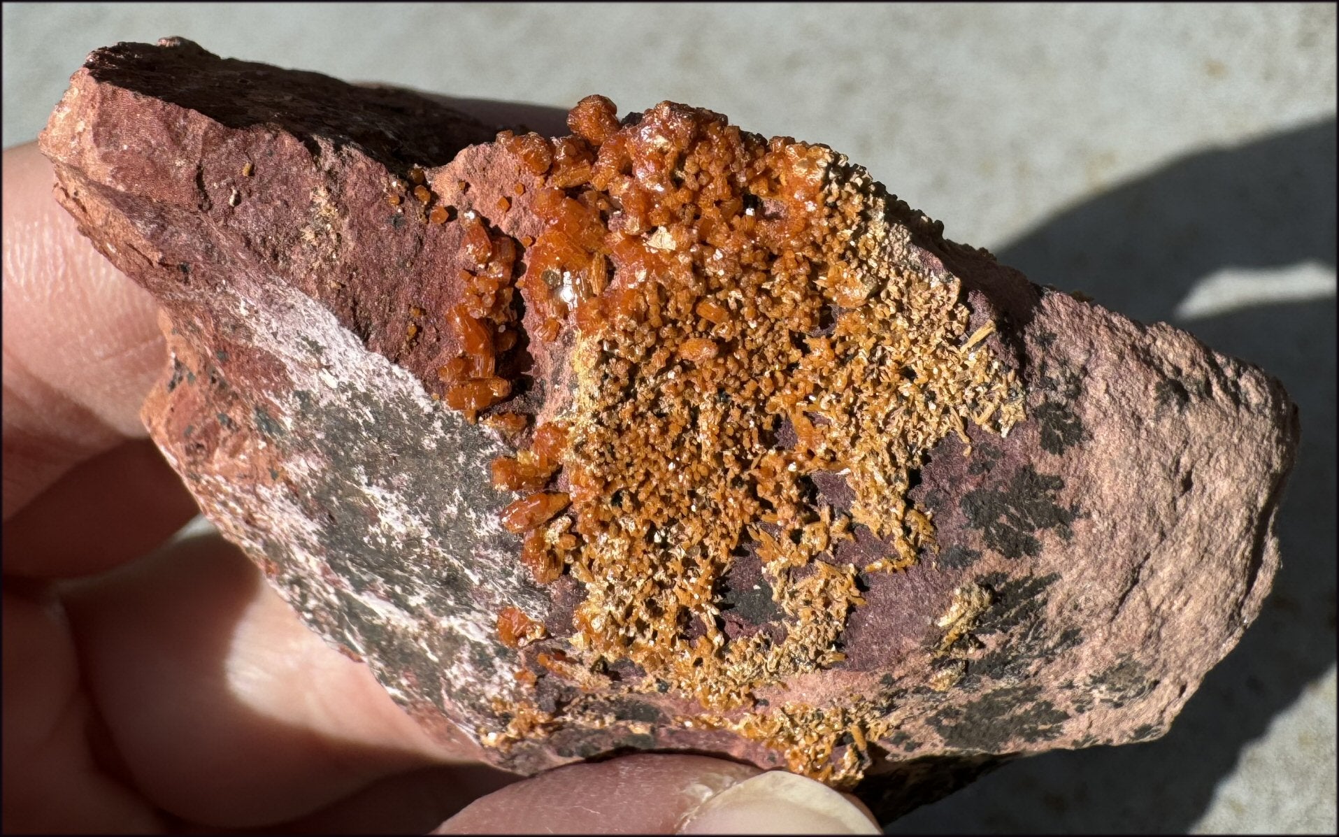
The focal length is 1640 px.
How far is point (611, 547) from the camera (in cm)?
11.6
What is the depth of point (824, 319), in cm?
11.5
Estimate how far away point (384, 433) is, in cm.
11.8
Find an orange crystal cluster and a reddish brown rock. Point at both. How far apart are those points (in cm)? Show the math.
Orange crystal cluster: pixel (719, 386), depth ≈ 11.4 cm
Reddish brown rock: pixel (417, 500), depth ≈ 11.9 cm
Gap across the image ≈ 2.3 cm
Depth gap = 11.9 - 11.4 = 0.5 cm
Distance = sqrt(gap across the image^2 + depth gap^2) = sqrt(2.3^2 + 0.5^2) = 2.4 cm
